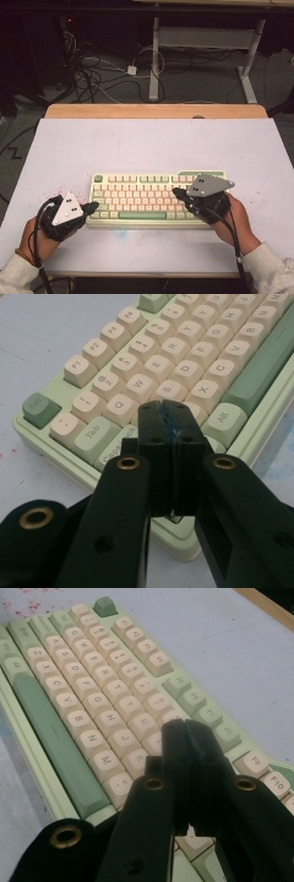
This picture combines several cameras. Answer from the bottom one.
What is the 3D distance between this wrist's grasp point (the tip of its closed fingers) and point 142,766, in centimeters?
6.1

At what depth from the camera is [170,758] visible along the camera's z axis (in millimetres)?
85

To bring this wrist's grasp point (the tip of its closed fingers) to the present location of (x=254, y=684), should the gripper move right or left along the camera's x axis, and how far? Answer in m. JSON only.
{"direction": "right", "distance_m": 0.104}

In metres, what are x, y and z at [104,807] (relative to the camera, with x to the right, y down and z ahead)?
(-0.024, 0.041, 0.152)

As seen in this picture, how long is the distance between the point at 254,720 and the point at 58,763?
0.603 ft

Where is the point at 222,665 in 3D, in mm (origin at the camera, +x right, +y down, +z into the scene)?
(86, -79, 300)

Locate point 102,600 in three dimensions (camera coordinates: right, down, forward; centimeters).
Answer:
(-4.4, -13.3, 26.6)

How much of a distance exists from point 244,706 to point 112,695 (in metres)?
0.139

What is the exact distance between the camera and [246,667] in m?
0.306

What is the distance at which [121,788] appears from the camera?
0.158 m

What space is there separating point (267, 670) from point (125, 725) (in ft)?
0.691

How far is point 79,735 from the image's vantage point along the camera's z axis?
180 mm

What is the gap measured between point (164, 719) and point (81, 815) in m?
0.084

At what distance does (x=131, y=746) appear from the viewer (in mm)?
177

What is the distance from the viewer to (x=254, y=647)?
1.101 ft

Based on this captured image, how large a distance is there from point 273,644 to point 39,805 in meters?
0.338

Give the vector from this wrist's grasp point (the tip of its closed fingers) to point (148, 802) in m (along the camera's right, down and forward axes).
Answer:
(-0.015, 0.010, -0.045)

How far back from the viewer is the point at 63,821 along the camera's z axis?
64 mm

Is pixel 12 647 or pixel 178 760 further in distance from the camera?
pixel 12 647

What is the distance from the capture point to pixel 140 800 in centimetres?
6.7

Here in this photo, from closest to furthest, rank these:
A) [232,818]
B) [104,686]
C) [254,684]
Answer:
1. [232,818]
2. [104,686]
3. [254,684]

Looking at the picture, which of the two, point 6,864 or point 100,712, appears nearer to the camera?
point 6,864

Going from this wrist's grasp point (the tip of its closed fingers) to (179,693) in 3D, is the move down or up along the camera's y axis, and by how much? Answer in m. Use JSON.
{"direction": "up", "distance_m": 0.039}

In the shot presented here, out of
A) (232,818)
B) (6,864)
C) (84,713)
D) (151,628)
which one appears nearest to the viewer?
(232,818)

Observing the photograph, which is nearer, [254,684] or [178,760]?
[178,760]

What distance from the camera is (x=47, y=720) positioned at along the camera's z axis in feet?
0.592

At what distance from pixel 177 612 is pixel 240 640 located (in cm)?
9.2
